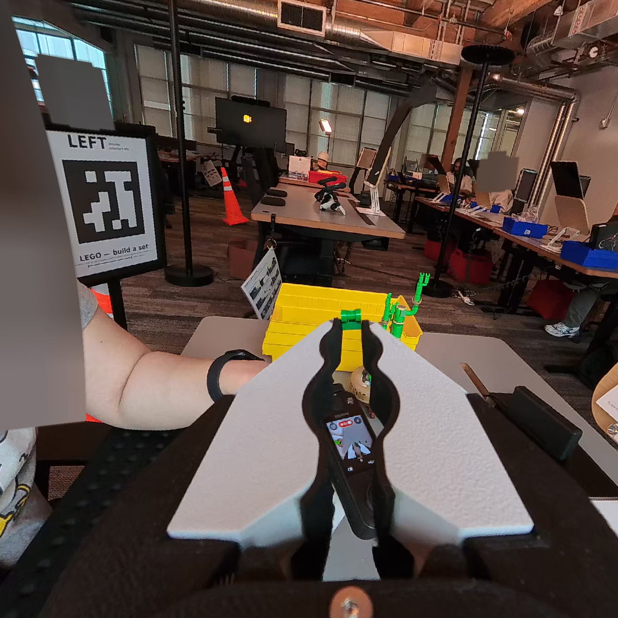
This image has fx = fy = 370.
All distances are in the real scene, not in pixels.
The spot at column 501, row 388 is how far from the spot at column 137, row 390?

Estimated: 63.8 centimetres.

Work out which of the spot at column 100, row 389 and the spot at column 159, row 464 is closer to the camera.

Going with the spot at column 159, row 464.

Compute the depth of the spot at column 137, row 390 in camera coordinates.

Roughly 47.5 centimetres from the viewpoint.

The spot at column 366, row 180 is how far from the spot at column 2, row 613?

Best guess: 237.8 centimetres.

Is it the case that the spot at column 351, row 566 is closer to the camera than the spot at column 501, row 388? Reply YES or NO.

YES

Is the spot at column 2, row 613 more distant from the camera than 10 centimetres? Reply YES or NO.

YES

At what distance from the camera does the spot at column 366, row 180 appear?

Maybe 236.2 centimetres.

